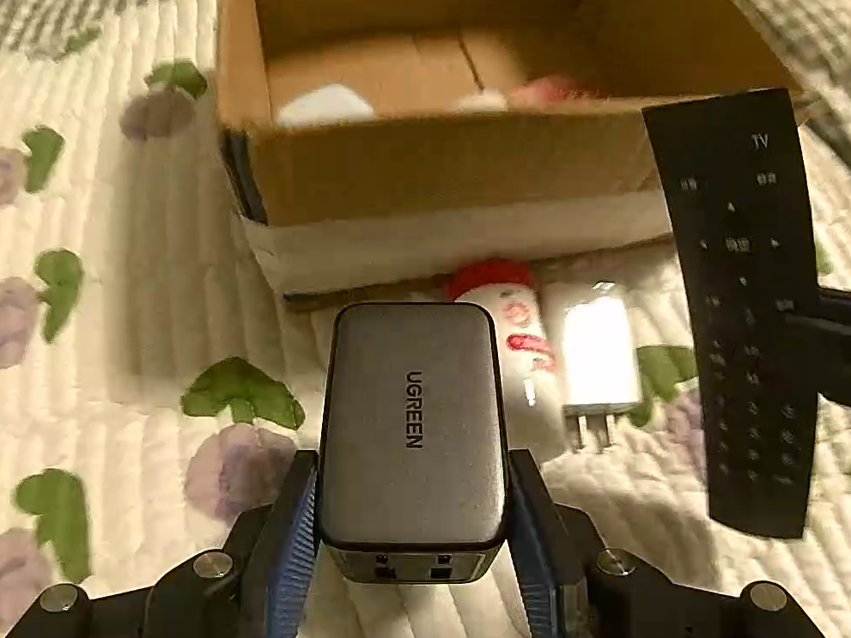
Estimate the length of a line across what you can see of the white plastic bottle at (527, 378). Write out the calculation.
Physical span ~ 7.7 cm
Edge pixels: (480, 262), (558, 454)
Span in pixels = sqrt((558 - 480)**2 + (454 - 262)**2) = 207 px
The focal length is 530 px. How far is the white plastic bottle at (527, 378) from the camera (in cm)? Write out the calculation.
Depth = focal length * physical span / span in pixels = 530 * 7.7 / 207 = 19.7 cm
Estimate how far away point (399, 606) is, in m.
0.149
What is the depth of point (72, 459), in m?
0.161
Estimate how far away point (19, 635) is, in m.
0.053
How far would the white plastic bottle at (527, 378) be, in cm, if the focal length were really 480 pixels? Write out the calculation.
Depth = focal length * physical span / span in pixels = 480 * 7.7 / 207 = 17.9 cm
